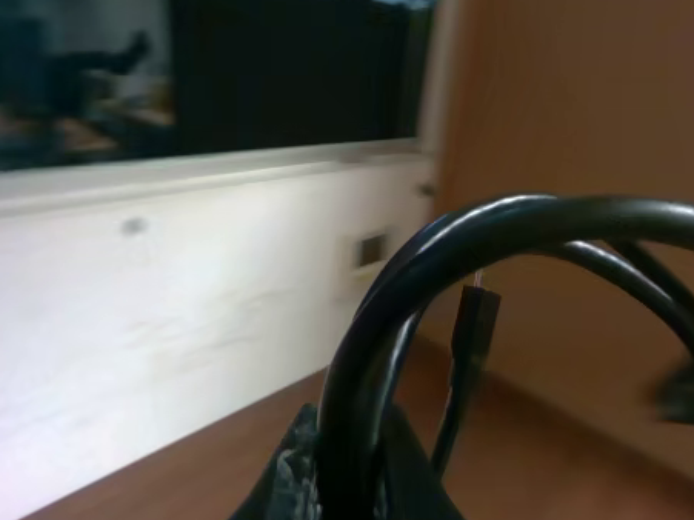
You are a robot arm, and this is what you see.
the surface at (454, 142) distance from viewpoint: 93 centimeters
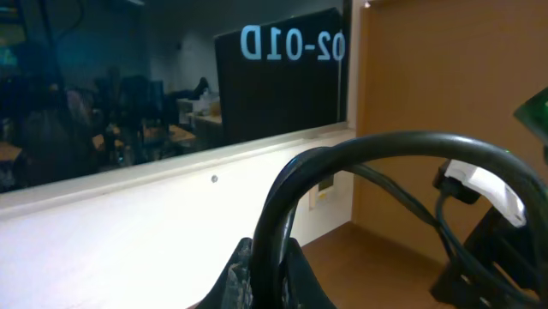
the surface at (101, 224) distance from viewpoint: 55 centimeters
